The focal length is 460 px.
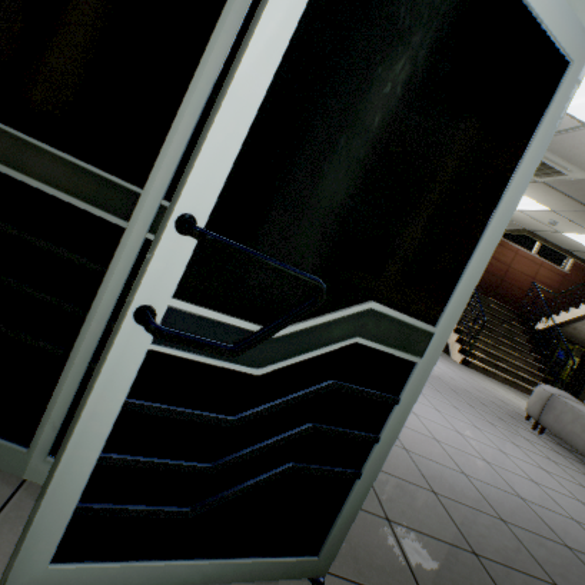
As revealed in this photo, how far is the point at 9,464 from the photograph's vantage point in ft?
4.70

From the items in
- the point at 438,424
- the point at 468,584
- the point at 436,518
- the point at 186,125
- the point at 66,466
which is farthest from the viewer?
the point at 438,424

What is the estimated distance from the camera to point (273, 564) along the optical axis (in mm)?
1493

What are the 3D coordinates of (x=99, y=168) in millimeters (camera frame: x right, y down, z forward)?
(-571, -371, 1329)

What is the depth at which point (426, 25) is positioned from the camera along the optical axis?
110cm

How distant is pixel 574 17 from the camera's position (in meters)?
1.31

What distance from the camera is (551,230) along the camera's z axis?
9.15 m

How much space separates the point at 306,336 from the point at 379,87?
26.0 inches

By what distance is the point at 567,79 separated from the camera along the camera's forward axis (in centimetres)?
139

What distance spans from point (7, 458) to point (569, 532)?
11.6ft

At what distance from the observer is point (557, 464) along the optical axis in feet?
17.0

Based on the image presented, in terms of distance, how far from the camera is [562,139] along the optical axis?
5.09 meters

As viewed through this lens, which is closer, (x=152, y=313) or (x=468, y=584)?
(x=152, y=313)

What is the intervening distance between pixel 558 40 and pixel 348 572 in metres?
1.92

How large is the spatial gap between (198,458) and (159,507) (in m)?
0.16

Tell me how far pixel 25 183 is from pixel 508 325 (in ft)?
42.9

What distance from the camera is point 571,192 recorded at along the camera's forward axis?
6571mm

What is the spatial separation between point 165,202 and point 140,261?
19 cm

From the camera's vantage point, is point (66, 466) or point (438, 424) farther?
point (438, 424)

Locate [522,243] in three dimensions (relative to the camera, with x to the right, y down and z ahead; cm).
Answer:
(777, -170, 1549)

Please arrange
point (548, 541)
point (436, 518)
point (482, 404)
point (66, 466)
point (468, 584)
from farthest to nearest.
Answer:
point (482, 404)
point (548, 541)
point (436, 518)
point (468, 584)
point (66, 466)

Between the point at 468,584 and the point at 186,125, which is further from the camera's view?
the point at 468,584

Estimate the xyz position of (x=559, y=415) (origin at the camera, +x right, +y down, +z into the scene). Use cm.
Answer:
(351, 159, 612)
